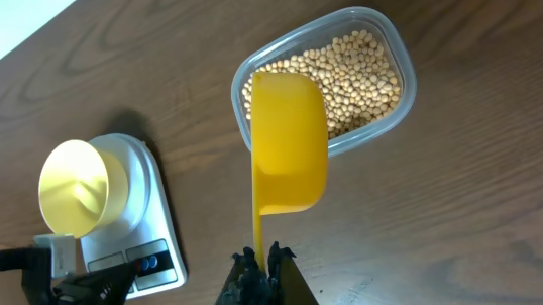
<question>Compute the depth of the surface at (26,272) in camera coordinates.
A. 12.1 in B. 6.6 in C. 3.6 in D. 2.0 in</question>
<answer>A</answer>
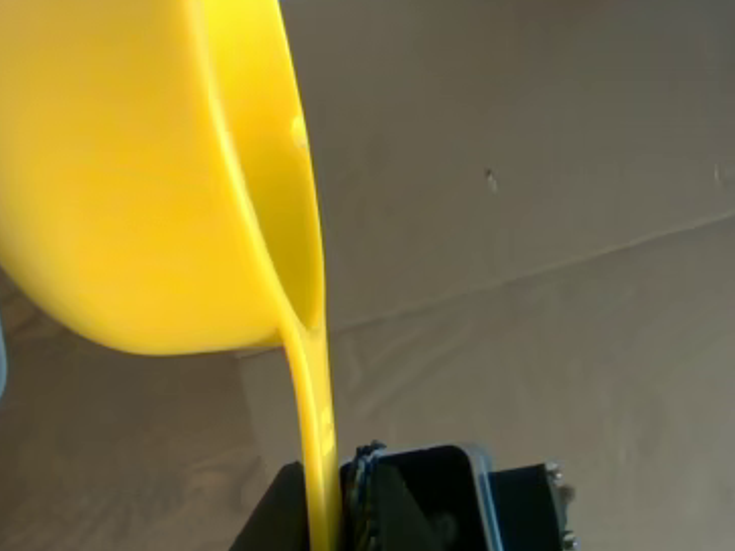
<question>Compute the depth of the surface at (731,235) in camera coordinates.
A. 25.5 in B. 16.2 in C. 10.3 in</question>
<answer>A</answer>
